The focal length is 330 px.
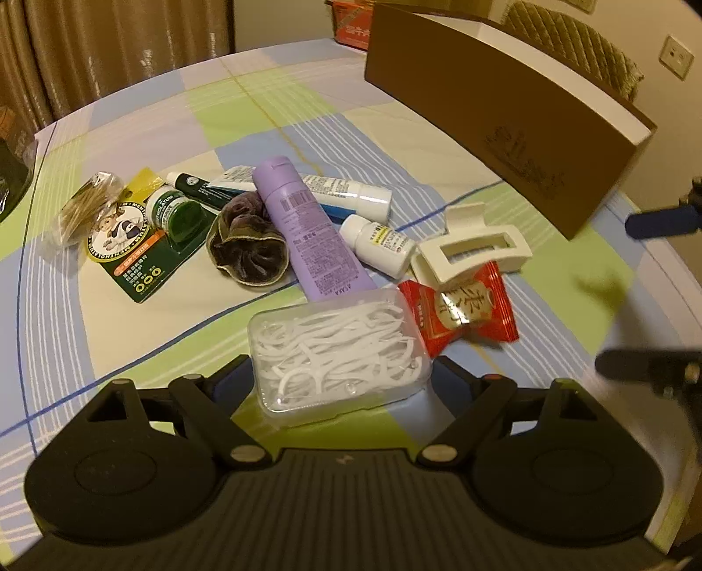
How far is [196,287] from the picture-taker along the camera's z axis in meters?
0.19

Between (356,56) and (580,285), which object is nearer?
(580,285)

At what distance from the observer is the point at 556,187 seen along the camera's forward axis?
9.32 inches

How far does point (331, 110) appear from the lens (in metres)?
0.32

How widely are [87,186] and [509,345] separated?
0.33 meters

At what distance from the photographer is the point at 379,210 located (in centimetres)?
21.2

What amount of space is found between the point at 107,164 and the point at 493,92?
380mm

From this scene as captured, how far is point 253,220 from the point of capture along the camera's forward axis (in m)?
0.18

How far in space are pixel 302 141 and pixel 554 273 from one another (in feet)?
0.81

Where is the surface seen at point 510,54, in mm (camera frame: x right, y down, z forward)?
(264, -361, 380)

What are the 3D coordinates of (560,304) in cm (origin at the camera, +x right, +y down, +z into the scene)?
(16.2, 1.8, 20.8)

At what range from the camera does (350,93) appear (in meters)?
0.35

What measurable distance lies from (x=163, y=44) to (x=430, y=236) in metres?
1.32

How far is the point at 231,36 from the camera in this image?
3.214 feet

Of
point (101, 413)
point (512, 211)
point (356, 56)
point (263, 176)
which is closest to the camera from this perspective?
point (101, 413)

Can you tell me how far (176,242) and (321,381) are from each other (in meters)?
0.14

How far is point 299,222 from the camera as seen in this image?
187 mm

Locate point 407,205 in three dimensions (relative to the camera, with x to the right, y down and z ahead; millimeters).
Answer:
(48, -59, 247)

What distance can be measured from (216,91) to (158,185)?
0.624ft

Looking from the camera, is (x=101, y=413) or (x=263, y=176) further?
(x=263, y=176)

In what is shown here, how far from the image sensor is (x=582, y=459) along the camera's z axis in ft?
0.15

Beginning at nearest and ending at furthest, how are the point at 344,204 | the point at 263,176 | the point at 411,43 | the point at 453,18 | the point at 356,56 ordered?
the point at 263,176 < the point at 344,204 < the point at 411,43 < the point at 453,18 < the point at 356,56

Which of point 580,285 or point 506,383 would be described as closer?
point 506,383
